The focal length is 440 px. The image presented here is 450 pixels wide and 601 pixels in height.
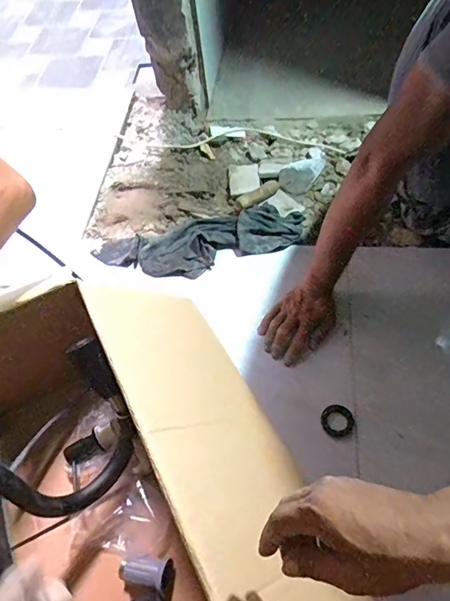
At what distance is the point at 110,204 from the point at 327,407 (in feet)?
2.285

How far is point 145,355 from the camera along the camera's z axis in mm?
611

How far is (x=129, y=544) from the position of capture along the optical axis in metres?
0.649

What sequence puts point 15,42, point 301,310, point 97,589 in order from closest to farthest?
1. point 97,589
2. point 301,310
3. point 15,42

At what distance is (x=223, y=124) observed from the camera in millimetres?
1246

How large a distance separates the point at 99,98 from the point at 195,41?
1.199 ft

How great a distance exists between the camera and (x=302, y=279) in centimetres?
82.8

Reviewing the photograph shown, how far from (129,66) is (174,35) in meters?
0.389

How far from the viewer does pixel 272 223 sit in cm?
96.8

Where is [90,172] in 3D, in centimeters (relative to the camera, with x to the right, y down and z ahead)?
(-34.6, -33.1, 114.4)

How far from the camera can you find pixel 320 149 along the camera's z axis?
1.142 metres

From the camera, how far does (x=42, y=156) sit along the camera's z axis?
3.939ft

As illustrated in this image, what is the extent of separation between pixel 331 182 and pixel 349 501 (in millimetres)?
894

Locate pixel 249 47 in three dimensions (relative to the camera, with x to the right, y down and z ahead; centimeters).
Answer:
(7.1, -73.4, 128.9)

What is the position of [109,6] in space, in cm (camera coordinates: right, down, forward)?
(-41.7, -106.3, 160.5)

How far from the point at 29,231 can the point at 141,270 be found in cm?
29.6

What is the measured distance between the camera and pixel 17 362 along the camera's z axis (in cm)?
66.0

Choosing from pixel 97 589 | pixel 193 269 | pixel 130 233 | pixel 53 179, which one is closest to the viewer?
pixel 97 589

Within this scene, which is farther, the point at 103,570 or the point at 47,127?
the point at 47,127

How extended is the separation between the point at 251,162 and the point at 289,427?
0.688 m

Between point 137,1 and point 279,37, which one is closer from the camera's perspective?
point 137,1

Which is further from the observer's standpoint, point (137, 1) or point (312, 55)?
point (312, 55)

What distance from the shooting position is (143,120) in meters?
1.270
